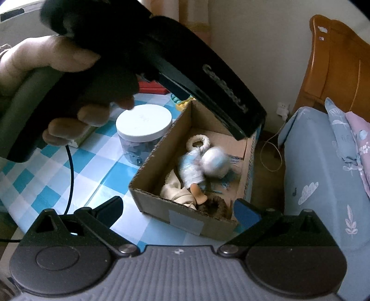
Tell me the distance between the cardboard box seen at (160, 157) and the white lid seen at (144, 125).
Around 2.3in.

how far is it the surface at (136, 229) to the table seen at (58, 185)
Best guess: 6.9in.

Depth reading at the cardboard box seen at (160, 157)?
Somewhere near 9.7in.

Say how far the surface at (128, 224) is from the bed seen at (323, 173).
Estimated: 24.3in.

